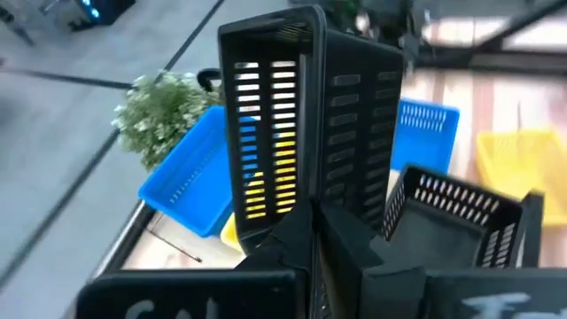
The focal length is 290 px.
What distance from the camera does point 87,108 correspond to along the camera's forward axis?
221.1 centimetres

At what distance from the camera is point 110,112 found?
7.013ft

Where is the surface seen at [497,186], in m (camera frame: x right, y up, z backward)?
(0.345, -0.039, -0.463)

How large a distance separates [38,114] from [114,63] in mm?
725

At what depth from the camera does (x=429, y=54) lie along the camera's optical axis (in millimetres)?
631

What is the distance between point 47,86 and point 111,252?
9.179 feet

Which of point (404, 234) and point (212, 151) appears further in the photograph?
point (212, 151)

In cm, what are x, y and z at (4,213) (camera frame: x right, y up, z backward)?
(-175.6, -31.7, -177.5)

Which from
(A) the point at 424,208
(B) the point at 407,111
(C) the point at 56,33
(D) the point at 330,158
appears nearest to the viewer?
(D) the point at 330,158

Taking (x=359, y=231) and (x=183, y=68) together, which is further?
(x=183, y=68)

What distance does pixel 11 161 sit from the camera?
6.664 ft

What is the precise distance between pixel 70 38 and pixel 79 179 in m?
1.989

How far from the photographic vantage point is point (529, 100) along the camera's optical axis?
21.36 inches

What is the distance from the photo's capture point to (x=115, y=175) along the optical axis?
1765 millimetres

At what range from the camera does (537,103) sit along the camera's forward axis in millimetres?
537

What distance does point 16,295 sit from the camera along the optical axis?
4.753ft

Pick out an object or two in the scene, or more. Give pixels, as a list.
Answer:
- held black basket (301, 115)

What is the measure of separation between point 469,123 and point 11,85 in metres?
3.617
